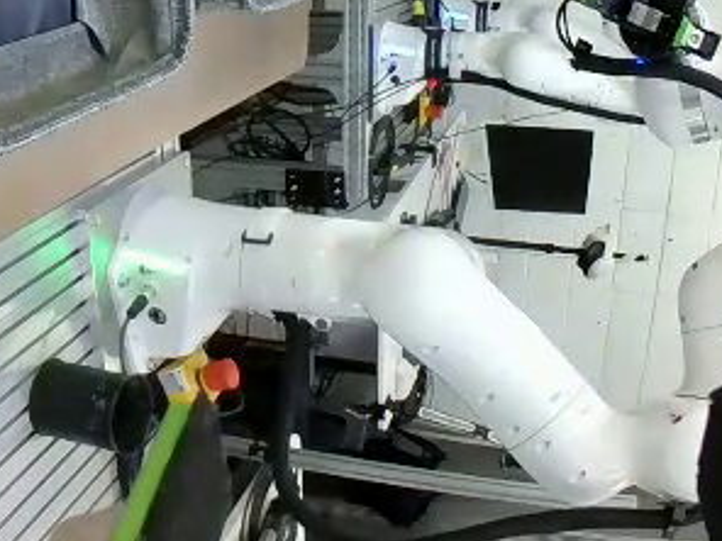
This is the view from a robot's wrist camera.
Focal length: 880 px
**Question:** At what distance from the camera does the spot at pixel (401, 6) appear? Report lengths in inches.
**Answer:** 86.6 inches

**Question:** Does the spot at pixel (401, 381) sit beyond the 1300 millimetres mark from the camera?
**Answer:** yes

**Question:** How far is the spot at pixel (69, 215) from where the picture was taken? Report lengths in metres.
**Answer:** 0.876 metres

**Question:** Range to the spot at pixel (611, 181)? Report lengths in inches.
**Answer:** 140.8 inches

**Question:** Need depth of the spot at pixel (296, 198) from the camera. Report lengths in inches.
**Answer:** 86.4 inches

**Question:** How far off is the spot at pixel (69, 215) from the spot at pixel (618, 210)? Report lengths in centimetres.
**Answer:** 306.4 centimetres

